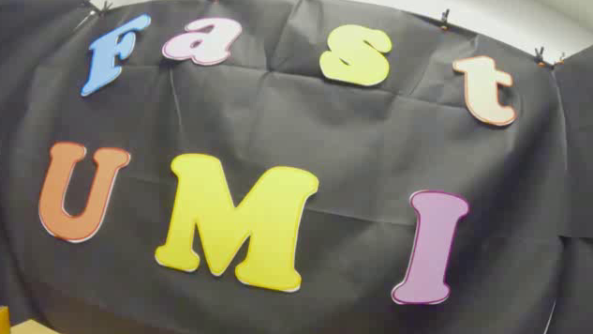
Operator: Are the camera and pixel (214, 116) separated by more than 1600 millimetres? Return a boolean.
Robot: False
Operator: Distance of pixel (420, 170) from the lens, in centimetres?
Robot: About 68.9 centimetres.
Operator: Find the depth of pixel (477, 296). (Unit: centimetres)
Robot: Depth: 59.5 centimetres.
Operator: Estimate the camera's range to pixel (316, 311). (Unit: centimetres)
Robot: Pixel (316, 311) sits about 58.5 centimetres away.
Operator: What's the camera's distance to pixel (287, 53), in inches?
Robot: Depth: 30.8 inches.
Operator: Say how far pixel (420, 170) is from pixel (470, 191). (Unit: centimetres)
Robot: I get 15.0 centimetres.
